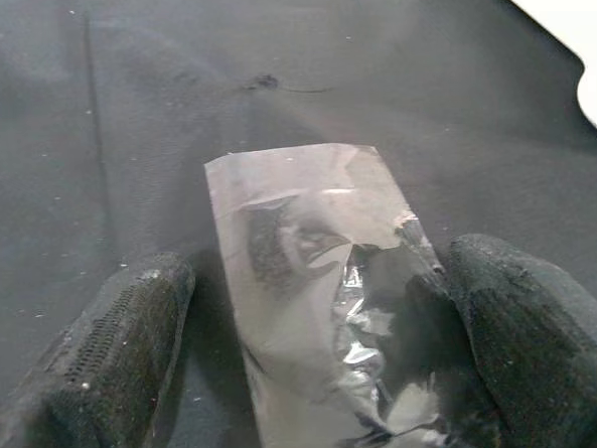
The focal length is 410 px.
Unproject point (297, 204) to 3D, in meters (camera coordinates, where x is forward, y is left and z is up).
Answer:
(0.103, 0.000, 0.005)

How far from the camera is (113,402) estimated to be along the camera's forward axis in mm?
62

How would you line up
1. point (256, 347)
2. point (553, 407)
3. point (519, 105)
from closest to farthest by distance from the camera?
point (553, 407), point (256, 347), point (519, 105)

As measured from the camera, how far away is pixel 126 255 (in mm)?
111

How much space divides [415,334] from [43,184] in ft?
0.386

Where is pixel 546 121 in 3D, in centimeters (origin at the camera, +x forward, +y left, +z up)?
(13.9, -8.4, 3.5)

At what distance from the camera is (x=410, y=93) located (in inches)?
6.01

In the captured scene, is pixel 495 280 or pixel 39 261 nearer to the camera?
pixel 495 280

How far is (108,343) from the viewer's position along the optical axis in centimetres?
6.4

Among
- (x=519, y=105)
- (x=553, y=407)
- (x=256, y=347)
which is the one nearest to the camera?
(x=553, y=407)

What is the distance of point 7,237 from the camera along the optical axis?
0.116 meters

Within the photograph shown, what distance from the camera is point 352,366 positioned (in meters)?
0.081

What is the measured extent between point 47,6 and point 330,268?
6.93 inches

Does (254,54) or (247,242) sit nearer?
(247,242)

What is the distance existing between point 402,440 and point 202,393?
0.045 m

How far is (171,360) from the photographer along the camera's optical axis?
0.271 feet

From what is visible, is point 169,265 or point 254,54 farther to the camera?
point 254,54

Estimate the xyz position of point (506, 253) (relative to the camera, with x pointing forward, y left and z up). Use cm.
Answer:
(7.9, -4.0, -0.6)

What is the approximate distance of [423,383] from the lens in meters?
0.082

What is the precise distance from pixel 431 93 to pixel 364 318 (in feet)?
0.328

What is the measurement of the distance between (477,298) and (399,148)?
0.071 meters

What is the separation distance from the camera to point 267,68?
0.157 metres

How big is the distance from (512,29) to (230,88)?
11.4cm
